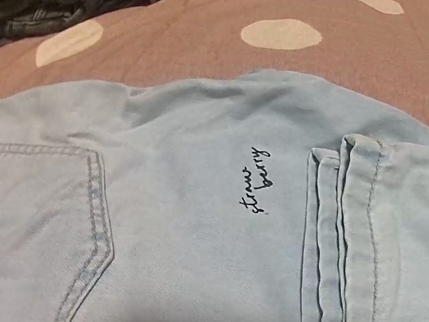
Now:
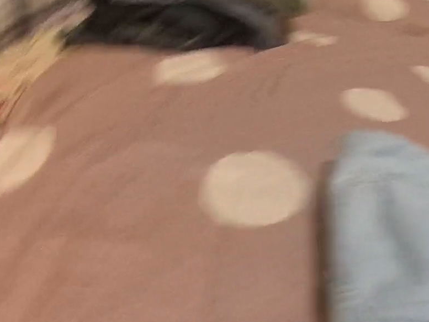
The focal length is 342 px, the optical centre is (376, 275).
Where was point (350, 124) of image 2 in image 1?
[238, 59]
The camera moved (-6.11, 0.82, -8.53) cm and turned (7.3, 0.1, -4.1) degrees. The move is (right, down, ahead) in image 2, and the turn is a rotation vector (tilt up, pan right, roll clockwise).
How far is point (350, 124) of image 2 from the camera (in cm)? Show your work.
Match in image 1: (238, 59)
Lens distortion: too large to triangulate
Depth ≈ 28.8 cm
